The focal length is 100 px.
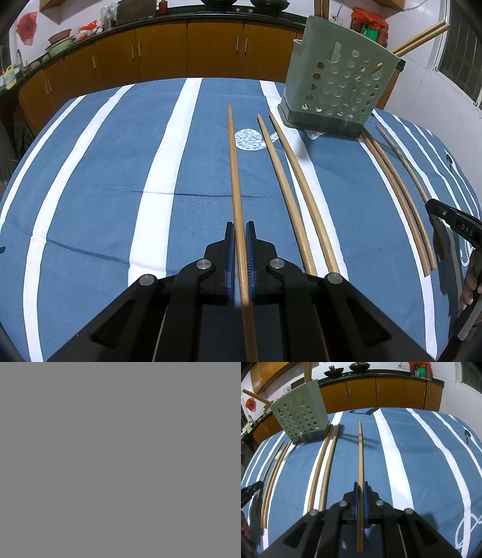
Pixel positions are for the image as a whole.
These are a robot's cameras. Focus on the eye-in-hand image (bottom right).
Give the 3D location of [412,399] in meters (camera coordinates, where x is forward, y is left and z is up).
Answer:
(1.073, -0.773, 0.912)

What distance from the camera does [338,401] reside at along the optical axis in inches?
44.85

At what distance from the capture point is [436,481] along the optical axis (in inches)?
4.58

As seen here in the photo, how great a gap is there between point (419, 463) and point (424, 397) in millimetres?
1577

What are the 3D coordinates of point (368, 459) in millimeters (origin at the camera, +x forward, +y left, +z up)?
(162, -13, 1)

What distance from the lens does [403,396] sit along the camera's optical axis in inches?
42.00

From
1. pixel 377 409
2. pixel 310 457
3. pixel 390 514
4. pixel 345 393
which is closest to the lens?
pixel 390 514

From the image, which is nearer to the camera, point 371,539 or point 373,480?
point 371,539

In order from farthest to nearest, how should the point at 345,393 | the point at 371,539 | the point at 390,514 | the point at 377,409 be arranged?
the point at 345,393, the point at 377,409, the point at 371,539, the point at 390,514

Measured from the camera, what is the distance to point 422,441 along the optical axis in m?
0.177

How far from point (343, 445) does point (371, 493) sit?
12.7 cm

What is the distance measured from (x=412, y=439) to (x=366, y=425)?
0.117 metres

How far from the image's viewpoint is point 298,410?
0.499 feet

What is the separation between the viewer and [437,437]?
0.182 m

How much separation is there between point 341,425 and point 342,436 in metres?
0.055

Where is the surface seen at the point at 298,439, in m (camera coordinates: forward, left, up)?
(0.220, 0.174, 0.057)

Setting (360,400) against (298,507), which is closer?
(298,507)

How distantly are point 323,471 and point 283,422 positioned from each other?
17.6cm

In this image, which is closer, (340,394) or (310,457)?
(310,457)

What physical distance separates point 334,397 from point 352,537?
142.4 centimetres

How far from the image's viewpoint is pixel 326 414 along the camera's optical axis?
0.699ft

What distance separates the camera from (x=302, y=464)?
174 mm

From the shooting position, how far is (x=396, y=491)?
0.120m
